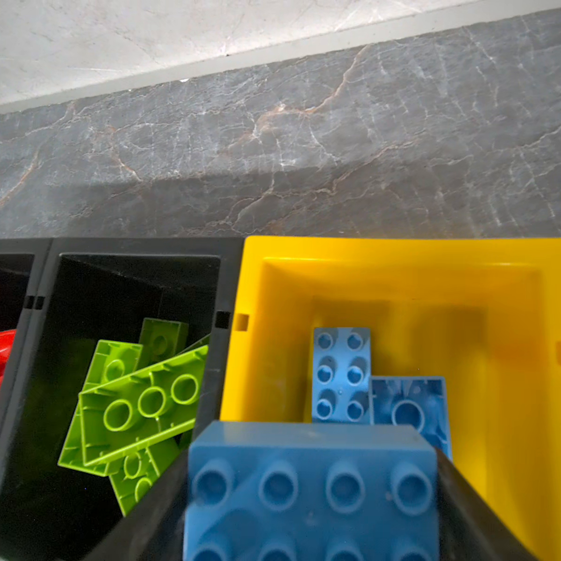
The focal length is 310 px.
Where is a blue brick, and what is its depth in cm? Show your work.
Pixel: (288, 480)
Edges: (190, 491), (435, 491)
Apparent span = 435 - 190 = 245 px
Real span ≈ 5.3 cm
Distance = focal length · real span / apparent span = 310 · 5.3 / 245 = 6.7 cm
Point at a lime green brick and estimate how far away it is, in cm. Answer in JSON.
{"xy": [163, 335], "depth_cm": 20.8}
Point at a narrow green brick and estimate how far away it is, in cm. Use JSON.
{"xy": [139, 410], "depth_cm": 14.8}
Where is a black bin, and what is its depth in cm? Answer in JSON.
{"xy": [45, 509], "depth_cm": 16.2}
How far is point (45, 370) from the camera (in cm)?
16.0
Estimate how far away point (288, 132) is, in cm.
23.9
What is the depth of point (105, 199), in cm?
28.3
